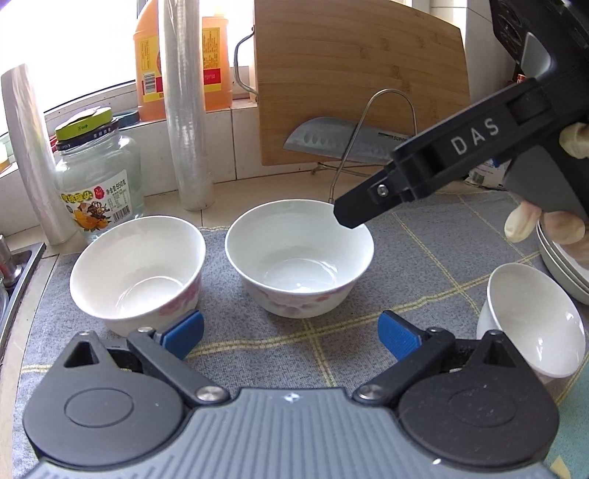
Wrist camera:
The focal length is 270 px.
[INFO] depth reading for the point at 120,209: 26.6 cm
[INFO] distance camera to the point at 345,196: 14.0 cm
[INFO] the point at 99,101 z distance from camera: 33.8 cm
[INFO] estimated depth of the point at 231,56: 31.7 cm
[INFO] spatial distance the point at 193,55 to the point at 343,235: 24.4 cm
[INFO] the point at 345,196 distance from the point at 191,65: 23.3 cm
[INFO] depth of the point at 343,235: 23.0 cm
